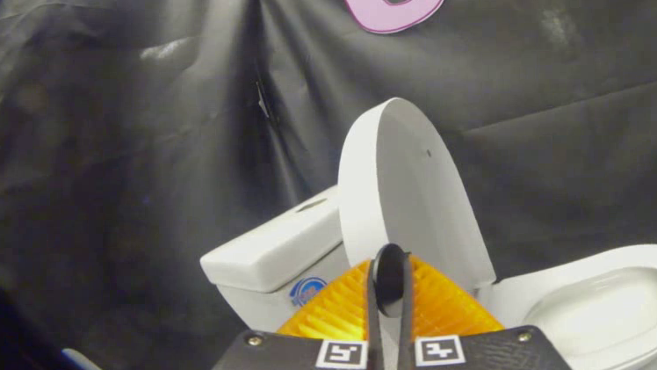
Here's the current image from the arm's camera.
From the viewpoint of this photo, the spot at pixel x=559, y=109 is 49.1cm away.
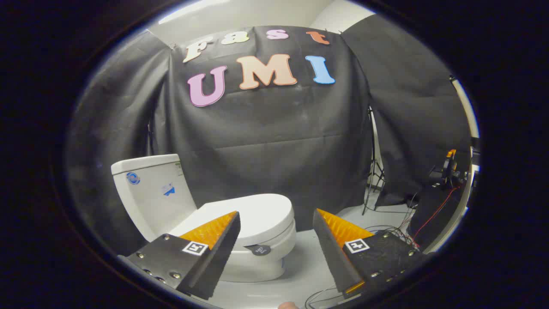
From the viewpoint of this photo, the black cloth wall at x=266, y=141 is 83.8cm away.
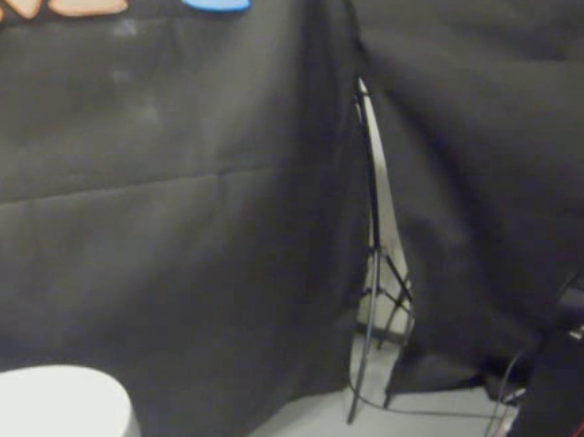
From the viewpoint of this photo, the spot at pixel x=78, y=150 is 72.8cm away.
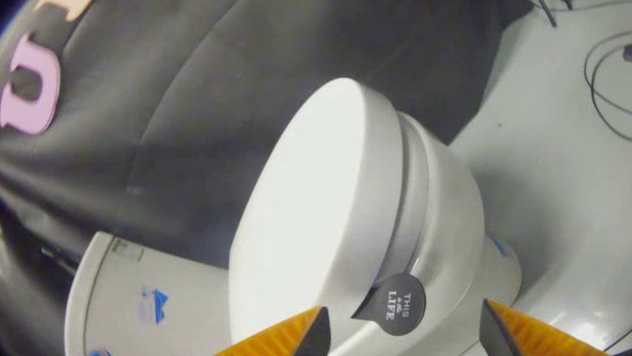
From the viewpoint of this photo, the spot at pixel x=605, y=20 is 43.8cm away.
